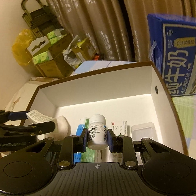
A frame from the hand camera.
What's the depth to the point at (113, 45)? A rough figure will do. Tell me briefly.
The point at (113, 45) sits about 1417 mm away.

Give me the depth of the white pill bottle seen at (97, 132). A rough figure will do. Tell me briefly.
I'd say 125 mm.

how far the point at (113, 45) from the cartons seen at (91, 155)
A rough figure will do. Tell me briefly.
They're about 1488 mm apart.

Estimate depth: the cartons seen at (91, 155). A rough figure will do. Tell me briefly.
The cartons seen at (91, 155) sits about 200 mm away.

